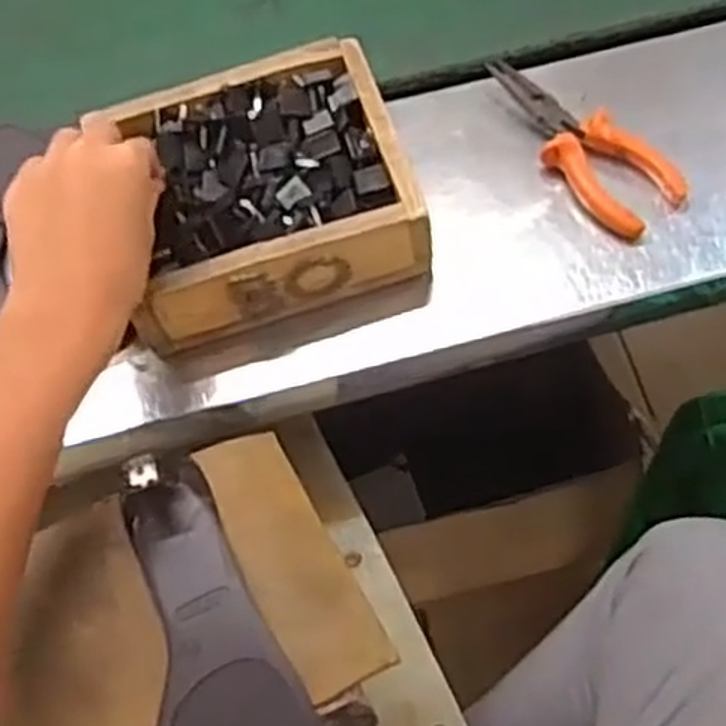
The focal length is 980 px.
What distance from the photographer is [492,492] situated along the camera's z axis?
1.205m

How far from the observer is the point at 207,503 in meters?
0.512

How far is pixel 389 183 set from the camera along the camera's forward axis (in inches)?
22.74

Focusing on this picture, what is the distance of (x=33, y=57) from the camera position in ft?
2.452

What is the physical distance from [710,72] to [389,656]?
0.466m

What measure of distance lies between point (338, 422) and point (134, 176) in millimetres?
786

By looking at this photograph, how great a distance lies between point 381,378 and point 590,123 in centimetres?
22.7

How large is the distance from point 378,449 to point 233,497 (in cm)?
74.9

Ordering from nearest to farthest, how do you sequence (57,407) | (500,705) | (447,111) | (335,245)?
(57,407) → (335,245) → (447,111) → (500,705)

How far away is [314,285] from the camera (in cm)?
58.0

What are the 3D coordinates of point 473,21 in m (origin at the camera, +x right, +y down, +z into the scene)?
(0.083, -0.254, 0.727)

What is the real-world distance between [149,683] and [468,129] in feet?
1.319

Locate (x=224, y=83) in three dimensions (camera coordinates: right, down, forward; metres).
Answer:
(-0.085, -0.173, 0.612)

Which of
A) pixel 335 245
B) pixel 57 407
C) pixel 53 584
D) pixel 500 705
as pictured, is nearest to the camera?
pixel 57 407

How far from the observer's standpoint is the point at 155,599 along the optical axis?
496 millimetres

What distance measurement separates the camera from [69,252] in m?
0.485

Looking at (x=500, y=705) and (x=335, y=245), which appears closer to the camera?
(x=335, y=245)

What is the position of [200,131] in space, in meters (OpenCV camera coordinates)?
(-0.099, -0.142, 0.605)

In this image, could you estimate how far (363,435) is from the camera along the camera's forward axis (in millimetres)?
1266

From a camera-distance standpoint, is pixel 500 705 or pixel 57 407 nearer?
pixel 57 407

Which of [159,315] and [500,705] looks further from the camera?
[500,705]

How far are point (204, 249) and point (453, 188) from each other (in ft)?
0.573

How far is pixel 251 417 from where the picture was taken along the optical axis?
2.233 feet
